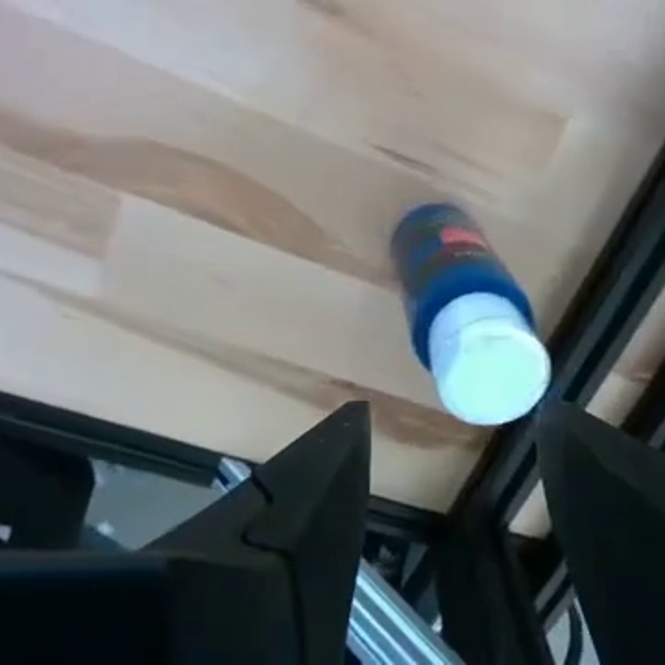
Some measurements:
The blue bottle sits 0.051 meters from the gripper's fingertips.
